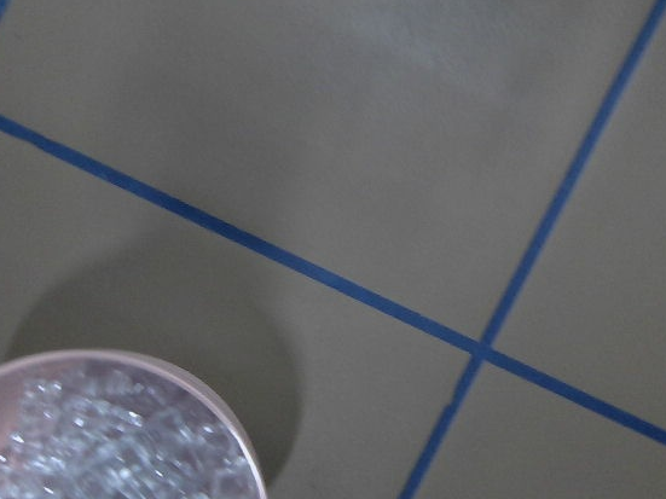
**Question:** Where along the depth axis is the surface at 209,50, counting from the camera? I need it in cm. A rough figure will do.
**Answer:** roughly 38 centimetres

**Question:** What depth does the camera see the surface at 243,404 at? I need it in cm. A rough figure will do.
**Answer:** roughly 39 centimetres

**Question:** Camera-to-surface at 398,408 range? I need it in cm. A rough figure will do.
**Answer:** roughly 40 centimetres

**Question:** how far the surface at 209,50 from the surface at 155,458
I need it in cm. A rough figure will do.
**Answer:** roughly 26 centimetres

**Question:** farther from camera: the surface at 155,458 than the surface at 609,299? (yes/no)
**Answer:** no

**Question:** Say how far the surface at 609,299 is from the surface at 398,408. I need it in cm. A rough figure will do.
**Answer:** roughly 17 centimetres

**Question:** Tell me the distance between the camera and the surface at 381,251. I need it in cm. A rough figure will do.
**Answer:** roughly 39 centimetres

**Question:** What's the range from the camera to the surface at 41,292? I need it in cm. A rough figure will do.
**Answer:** roughly 38 centimetres

